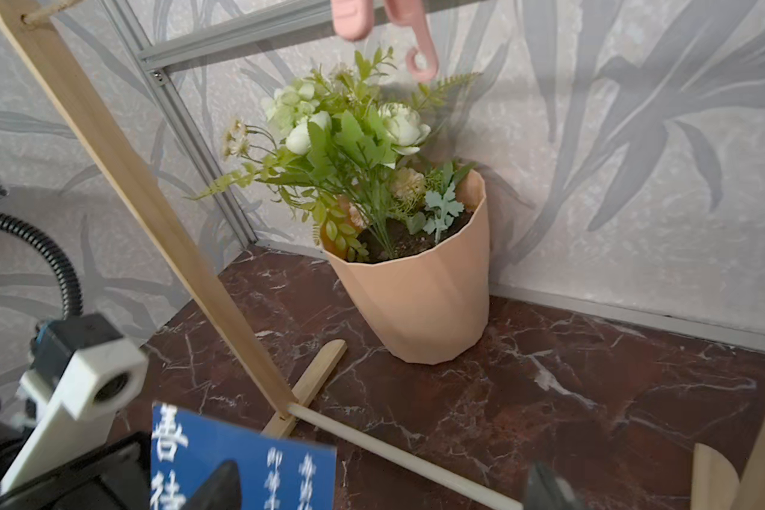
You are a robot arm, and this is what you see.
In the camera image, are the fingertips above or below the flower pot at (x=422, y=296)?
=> The fingertips appear below the flower pot at (x=422, y=296) in the camera image.
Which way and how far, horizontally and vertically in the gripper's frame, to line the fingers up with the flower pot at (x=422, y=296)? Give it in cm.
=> The in-plane displacement from the gripper axis to the flower pot at (x=422, y=296) amounts to 4.2cm to the right and 14.8cm down.
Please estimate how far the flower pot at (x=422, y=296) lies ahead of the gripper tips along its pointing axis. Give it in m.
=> The approach-axis offset between the TCP and the flower pot at (x=422, y=296) is 0.298m.
